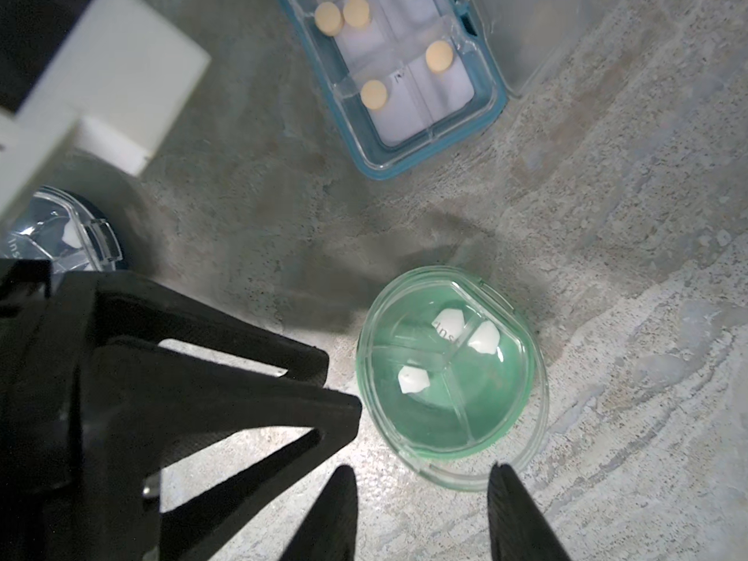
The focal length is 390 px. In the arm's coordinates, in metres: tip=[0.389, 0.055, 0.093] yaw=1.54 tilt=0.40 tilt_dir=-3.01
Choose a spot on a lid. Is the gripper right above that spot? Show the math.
Lid: pixel (452, 373)
Where the gripper would land: (427, 374)
Error right in the image ≈ 0.011 m
Error up in the image ≈ 0.000 m
Image right, in the arm's axes = (cos(yaw), sin(yaw)) = (cos(1.54), sin(1.54)) = (0.031, 1.000)
Image up, in the arm's axes = (-sin(yaw), cos(yaw)) = (-1.000, 0.031)
Move = error right * image right + error up * image up = 0.011 * (0.031, 1.000) + 0.000 * (-1.000, 0.031) = (0.000, 0.011) m
New position = tip + move = (0.389, 0.055) + (0.000, 0.011) = (0.389, 0.066) m
Length of the move = sqrt(0.000^2 + 0.011^2) = 0.011 m
Lined up (within 0.02 m)? 0.011 < 0.02, so yes
